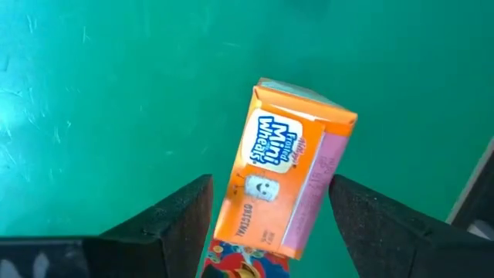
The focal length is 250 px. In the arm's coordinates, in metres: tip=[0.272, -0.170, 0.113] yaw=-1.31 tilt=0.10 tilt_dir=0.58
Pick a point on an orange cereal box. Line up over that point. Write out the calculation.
Orange cereal box: at (285, 174)
Going straight down, the gripper lands at: (272, 185)
Error right in the image ~ 0.004 m
Error up in the image ~ 0.008 m
Image right, in the arm's axes = (cos(yaw), sin(yaw)) = (cos(-1.31), sin(-1.31)) = (0.258, -0.966)
Image up, in the arm's axes = (-sin(yaw), cos(yaw)) = (0.966, 0.258)
Move = error right * image right + error up * image up = 0.004 * (0.258, -0.966) + 0.008 * (0.966, 0.258) = (0.009, -0.002) m
Goal = tip + move = (0.272, -0.170) + (0.009, -0.002) = (0.281, -0.172) m
Distance to move = sqrt(0.009**2 + (-0.002)**2) = 0.009 m
Lined up to begin with (within 0.02 m)? 0.009 < 0.02, so yes
